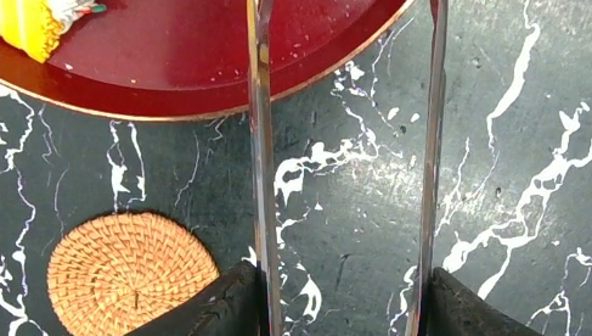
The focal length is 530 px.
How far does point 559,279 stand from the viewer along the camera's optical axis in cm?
29.1

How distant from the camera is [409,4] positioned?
230 mm

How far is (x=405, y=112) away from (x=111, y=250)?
178 millimetres

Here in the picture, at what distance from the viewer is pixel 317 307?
30.8cm

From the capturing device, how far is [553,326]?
0.301 metres

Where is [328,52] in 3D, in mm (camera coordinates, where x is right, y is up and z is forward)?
(16, 53, 249)

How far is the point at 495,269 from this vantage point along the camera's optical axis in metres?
0.292

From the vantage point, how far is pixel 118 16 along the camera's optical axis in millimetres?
265

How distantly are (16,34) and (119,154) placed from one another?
0.071m

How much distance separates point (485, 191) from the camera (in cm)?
27.9

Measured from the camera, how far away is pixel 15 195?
0.987ft

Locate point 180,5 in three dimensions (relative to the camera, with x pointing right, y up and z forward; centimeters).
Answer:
(-5.3, 7.6, 26.1)

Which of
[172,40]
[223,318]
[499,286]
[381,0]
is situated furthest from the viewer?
[499,286]

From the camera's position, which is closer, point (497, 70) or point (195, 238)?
point (497, 70)

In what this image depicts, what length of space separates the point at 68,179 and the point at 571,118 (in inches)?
10.61

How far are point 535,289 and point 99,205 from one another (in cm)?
25.4

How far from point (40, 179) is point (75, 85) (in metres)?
0.063

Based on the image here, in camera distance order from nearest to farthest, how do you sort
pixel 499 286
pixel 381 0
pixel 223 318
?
pixel 223 318
pixel 381 0
pixel 499 286

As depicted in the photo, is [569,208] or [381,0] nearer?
[381,0]

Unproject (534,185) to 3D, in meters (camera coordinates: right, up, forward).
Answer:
(0.131, -0.009, 0.276)

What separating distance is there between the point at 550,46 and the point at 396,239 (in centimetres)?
12.7

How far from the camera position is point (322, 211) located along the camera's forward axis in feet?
0.951

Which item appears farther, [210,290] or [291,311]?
[291,311]
